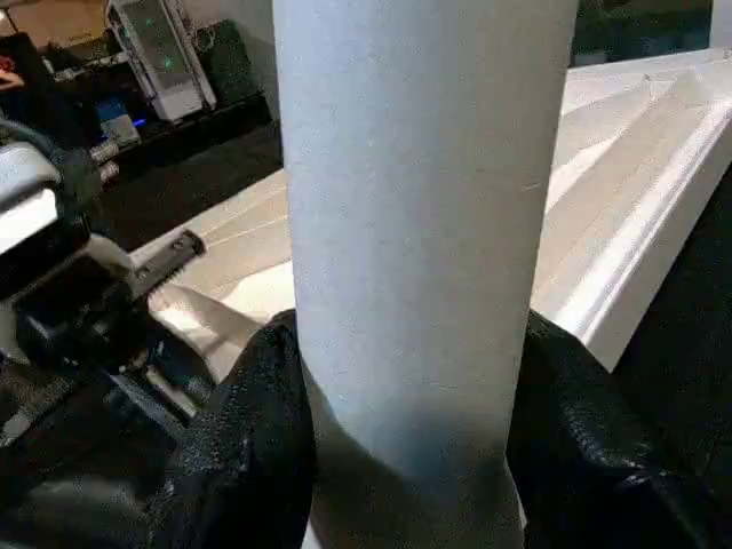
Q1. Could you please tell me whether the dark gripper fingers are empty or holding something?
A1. Holding something

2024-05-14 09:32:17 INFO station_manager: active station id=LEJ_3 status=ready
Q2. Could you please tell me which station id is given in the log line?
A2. The station id given is LEJ_3.

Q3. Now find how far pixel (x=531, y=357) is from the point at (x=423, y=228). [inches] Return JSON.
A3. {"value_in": 1.5}

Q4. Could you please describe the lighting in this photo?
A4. The lighting is uneven, with bright light on the white surfaces and deep shadows around the dark areas.

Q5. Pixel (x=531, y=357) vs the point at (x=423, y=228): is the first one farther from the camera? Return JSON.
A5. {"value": true}

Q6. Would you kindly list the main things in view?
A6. A pale column-like object between two black gripper fingers, white panel-like surfaces, another dark mechanical device on the left, and some equipment in the background.

